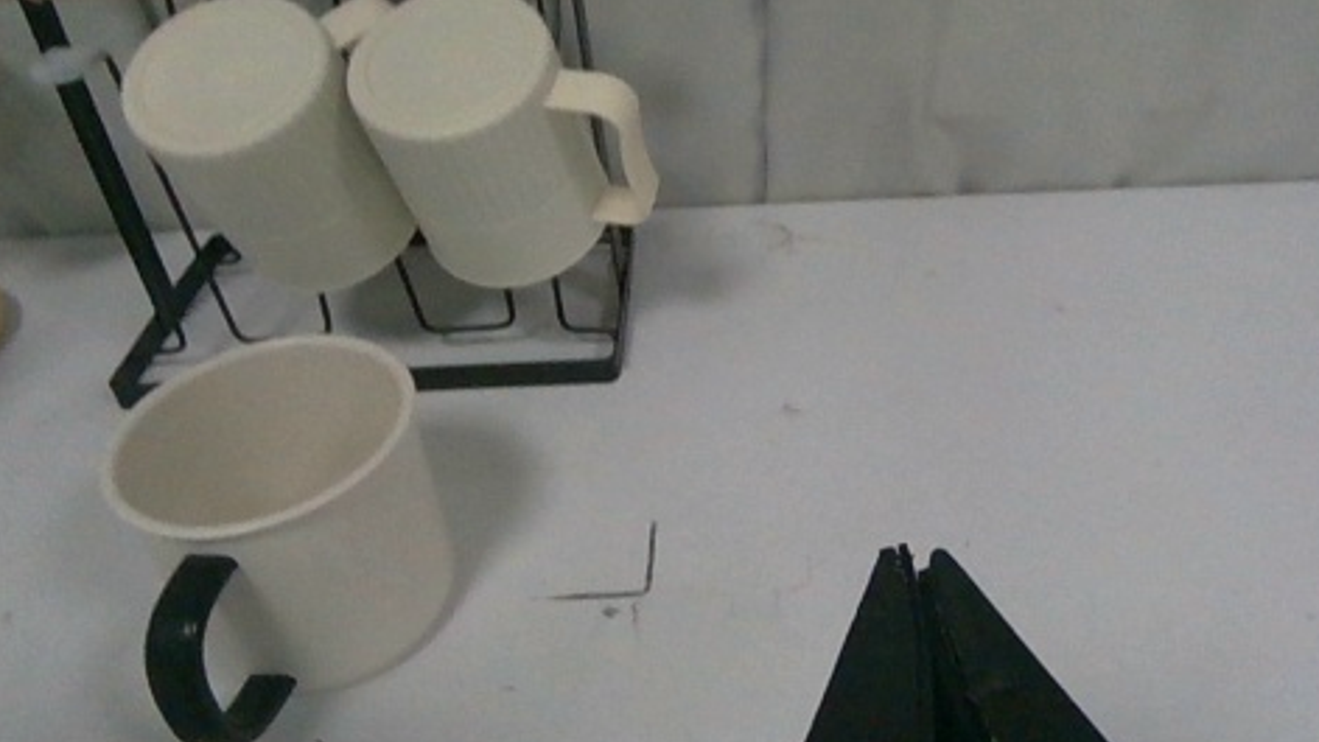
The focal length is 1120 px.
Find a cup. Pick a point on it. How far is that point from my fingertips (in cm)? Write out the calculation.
Where the fingertips would meet: pixel (867, 572), depth ≈ 10.0 cm
Cup: pixel (270, 469), depth ≈ 39.9 cm
Forward = object depth - fingertip depth = 39.9 - 10.0 = 29.9 cm
Right of the fingertips ≈ -19.1 cm
Down from the fingertips ≈ 3.0 cm
Straight-line distance = sqrt(forward^2 + right^2 + down^2) = sqrt(29.9^2 + (-19.1)^2 + 3.0^2) = 35.6 cm
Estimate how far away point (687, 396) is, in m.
0.509
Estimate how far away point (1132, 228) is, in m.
0.623
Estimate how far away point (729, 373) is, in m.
0.522
